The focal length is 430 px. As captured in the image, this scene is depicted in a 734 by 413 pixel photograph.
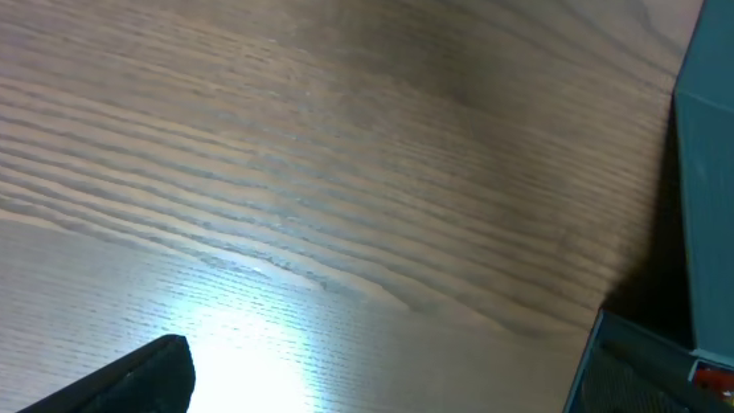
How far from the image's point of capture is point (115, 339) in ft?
0.90

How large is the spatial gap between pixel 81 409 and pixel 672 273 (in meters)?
0.36

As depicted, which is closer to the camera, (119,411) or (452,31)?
(119,411)

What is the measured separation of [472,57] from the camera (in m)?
0.28

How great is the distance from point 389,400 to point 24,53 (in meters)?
0.31

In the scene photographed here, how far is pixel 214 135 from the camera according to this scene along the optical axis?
26.8 cm

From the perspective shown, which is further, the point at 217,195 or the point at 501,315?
the point at 501,315

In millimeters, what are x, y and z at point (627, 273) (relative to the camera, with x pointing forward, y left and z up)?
(303, -190, -49)

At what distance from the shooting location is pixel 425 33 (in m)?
0.28

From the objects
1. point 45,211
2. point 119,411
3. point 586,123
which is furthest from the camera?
point 586,123

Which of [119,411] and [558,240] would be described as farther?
[558,240]

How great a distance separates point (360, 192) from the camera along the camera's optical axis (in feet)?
0.92

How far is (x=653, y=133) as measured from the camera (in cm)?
29.6

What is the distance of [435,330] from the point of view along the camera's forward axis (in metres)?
0.29

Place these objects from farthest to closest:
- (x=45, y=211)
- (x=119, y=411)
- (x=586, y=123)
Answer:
(x=586, y=123) → (x=45, y=211) → (x=119, y=411)

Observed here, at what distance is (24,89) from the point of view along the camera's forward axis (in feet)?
0.84

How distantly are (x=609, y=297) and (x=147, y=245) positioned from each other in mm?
316

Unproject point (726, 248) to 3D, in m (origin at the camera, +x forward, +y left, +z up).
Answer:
(0.255, -0.224, -0.026)

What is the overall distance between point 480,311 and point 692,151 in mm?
181

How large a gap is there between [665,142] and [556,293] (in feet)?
0.44

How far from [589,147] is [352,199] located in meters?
0.17

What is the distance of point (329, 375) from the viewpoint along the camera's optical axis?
11.37 inches

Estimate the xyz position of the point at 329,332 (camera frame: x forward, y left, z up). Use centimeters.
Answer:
(28.6, 2.4, -8.4)
